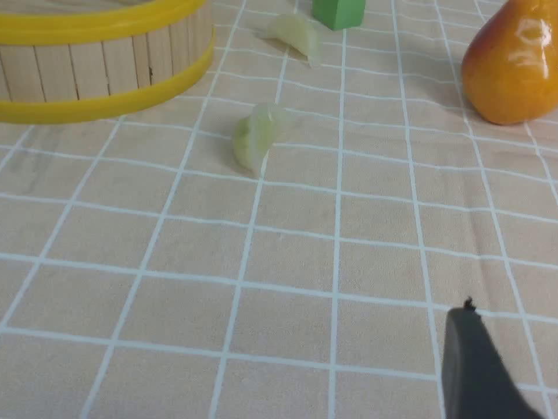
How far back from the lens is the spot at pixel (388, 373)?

23.3 centimeters, roughly.

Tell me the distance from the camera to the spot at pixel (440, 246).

About 29.5 centimeters.

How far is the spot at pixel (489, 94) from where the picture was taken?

37.9 centimeters.

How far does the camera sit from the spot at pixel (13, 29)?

Depth: 30.4 centimeters.

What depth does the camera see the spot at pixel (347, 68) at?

Close to 44.0 centimeters.

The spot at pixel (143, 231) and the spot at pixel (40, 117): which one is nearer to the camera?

Looks like the spot at pixel (143, 231).

